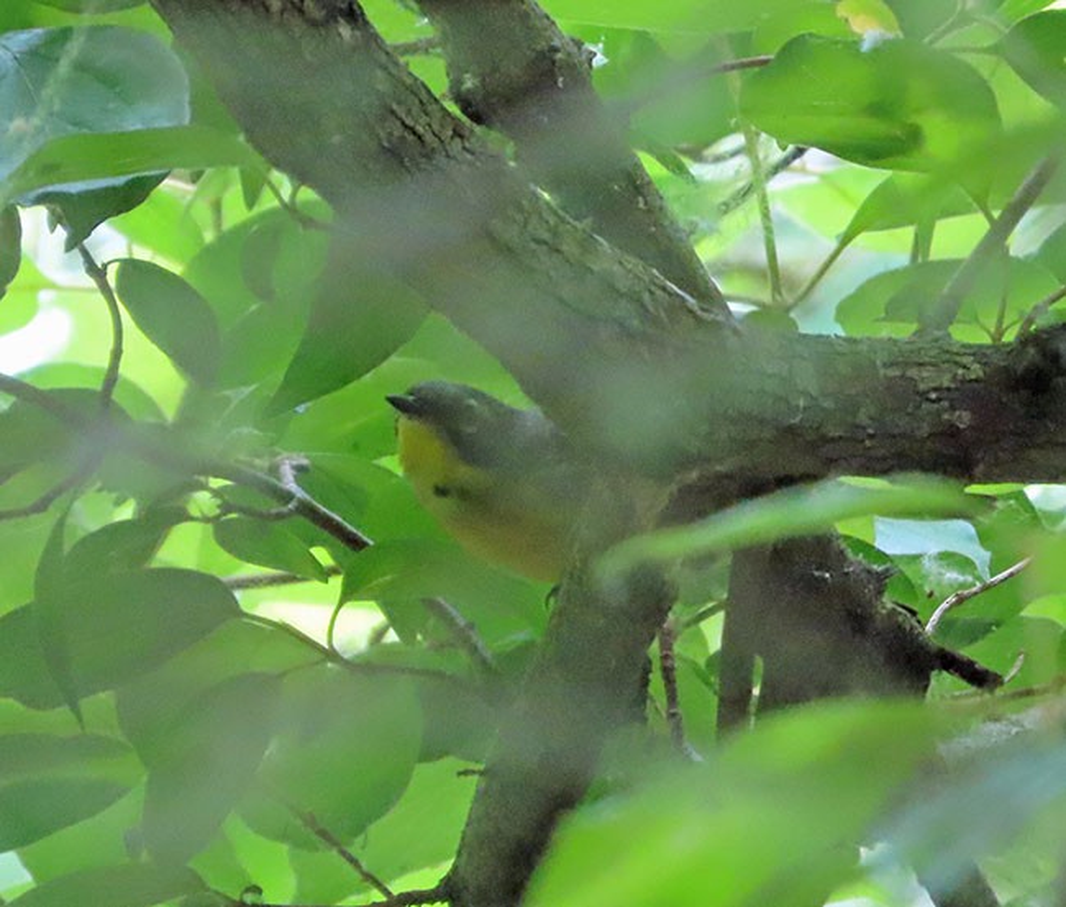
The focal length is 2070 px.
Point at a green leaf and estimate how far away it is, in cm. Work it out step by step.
Position in the image: (786, 520)
Endpoints: (602, 556), (956, 484)
Span in pixels = √((956 - 602)² + (556 - 484)²) = 361 px
Real span ≈ 8.4 cm
Distance from the camera = focal length · real span / span in pixels = 2070 · 8.4 / 361 = 48.2 cm
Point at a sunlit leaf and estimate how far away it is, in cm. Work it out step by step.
Position in the image: (871, 102)
Endpoints: (743, 86), (996, 118)
Span in pixels = √((996 - 743)² + (118 - 86)²) = 255 px
Real span ≈ 9.4 cm
Distance from the camera = focal length · real span / span in pixels = 2070 · 9.4 / 255 = 76.3 cm
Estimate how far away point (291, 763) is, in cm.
86.9
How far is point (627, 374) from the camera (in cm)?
76.3
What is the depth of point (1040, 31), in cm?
78.5
